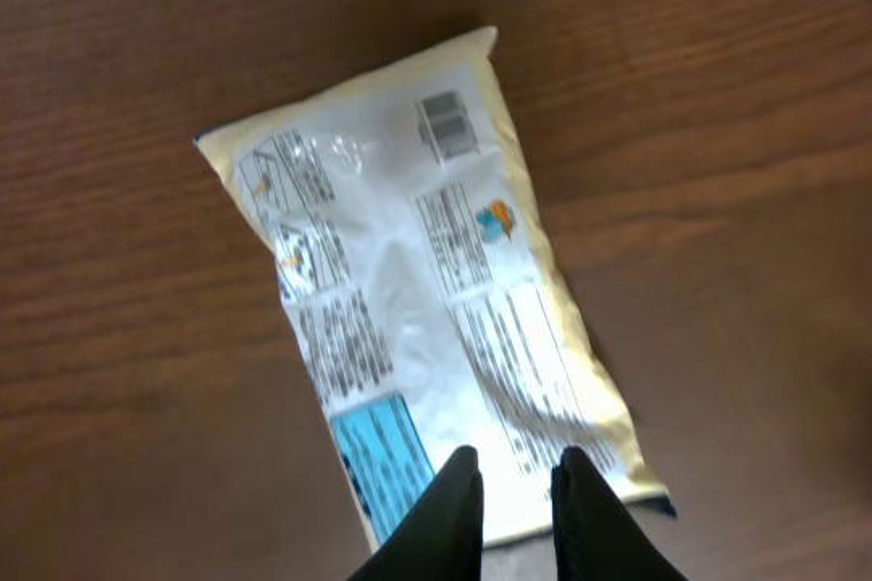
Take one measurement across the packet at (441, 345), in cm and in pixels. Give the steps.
Physical size ≈ 18.9 cm
Opposite edges: (344, 83), (513, 538)
Size in the image = √((513 − 344)² + (538 − 83)²) = 485 px
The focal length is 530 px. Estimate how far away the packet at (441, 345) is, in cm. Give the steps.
Depth = focal length × physical size ÷ size in the image = 530 × 18.9 ÷ 485 = 20.7 cm
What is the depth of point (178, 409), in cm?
22.7
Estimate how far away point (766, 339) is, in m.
0.257
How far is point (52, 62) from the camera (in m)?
0.224
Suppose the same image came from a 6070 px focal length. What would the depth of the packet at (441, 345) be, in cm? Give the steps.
Depth = focal length × physical size ÷ size in the image = 6070 × 18.9 ÷ 485 = 236.5 cm
